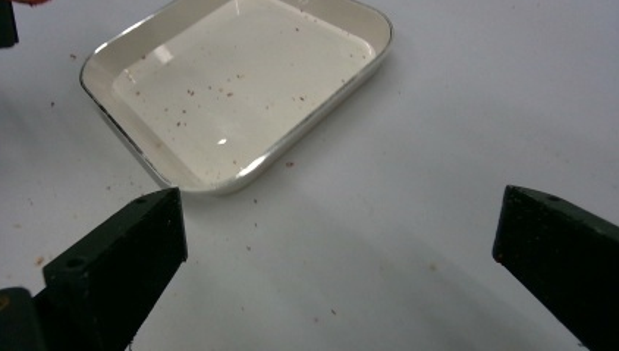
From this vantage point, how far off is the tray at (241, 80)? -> 192 millimeters
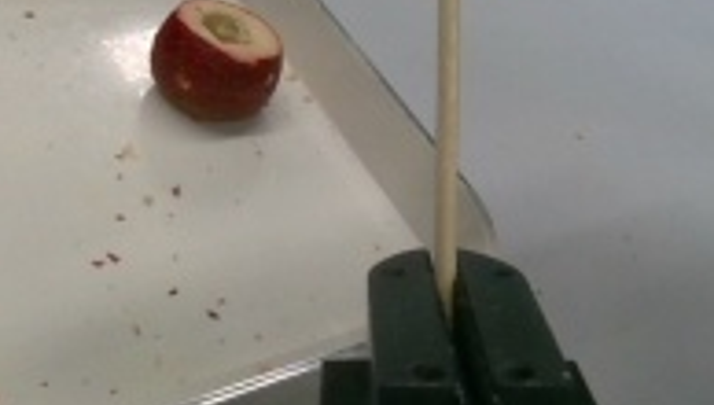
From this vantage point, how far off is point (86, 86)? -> 195 millimeters
